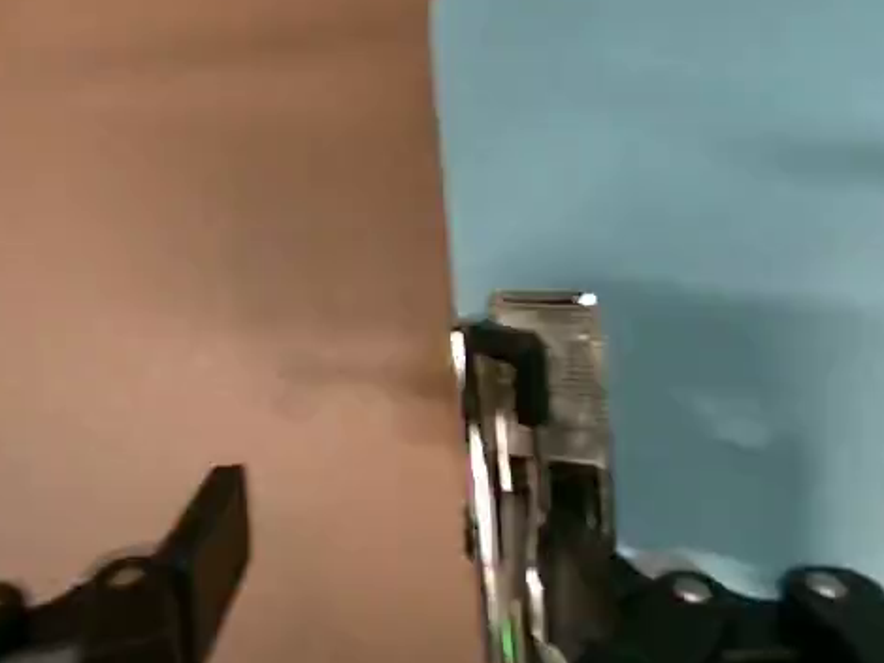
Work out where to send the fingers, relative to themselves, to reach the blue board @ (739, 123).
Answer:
right by 0.065 metres; up by 0.076 metres; back by 0.013 metres
